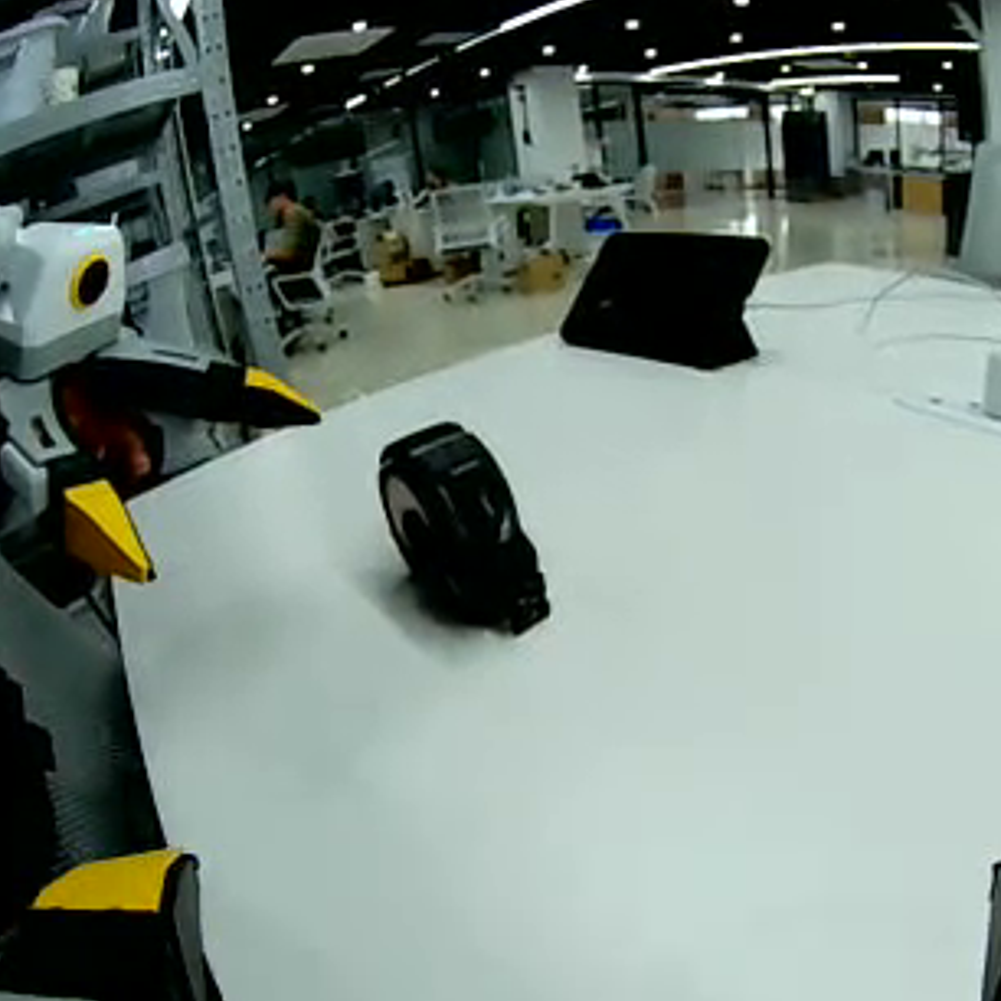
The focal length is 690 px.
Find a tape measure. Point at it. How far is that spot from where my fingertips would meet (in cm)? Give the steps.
Where the fingertips would meet: pixel (616, 841), depth: about 12.5 cm
Tape measure: pixel (446, 495), depth: about 31.6 cm
Ahead = object depth - fingertip depth = 31.6 - 12.5 = 19.1 cm
Right of the fingertips: about -7.3 cm
Down from the fingertips: about -7.5 cm
Total distance = sqrt(ahead^2 + right^2 + down^2) = sqrt(19.1^2 + (-7.3)^2 + (-7.5)^2) = 21.8 cm
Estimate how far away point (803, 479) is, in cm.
43.3
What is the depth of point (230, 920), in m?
0.196
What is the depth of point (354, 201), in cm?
499.3
